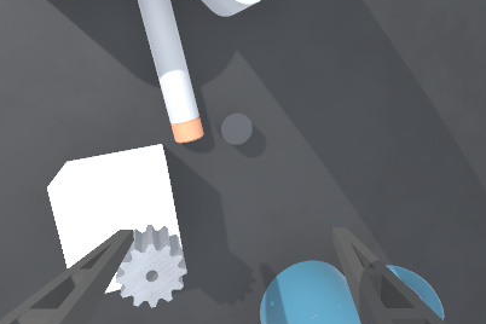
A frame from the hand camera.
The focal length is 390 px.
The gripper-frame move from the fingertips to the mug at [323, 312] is 5 cm right, 10 cm down and 8 cm forward.
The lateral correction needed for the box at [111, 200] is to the left.
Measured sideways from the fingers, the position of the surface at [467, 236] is 19 cm right.
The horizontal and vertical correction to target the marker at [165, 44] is 5 cm left and 7 cm up.
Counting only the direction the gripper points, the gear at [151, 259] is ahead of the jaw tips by 4 cm.
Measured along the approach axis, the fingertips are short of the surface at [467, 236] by 18 cm.
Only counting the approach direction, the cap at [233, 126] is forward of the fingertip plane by 11 cm.
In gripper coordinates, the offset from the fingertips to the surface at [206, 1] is 2 cm left, 9 cm up and 12 cm forward.
